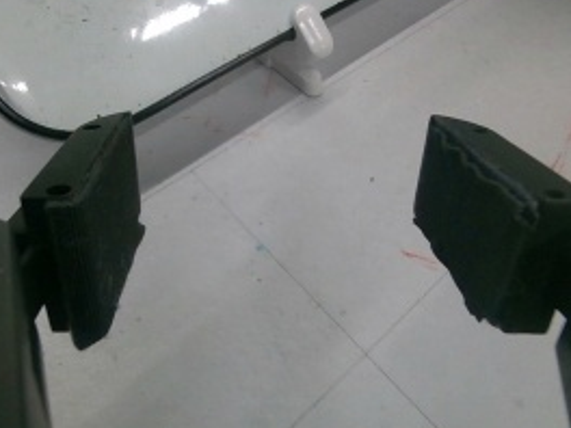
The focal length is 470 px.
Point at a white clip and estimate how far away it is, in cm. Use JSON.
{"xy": [293, 57], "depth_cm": 20.1}
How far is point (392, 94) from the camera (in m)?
0.22
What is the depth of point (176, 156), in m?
0.19
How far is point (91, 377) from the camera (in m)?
0.14
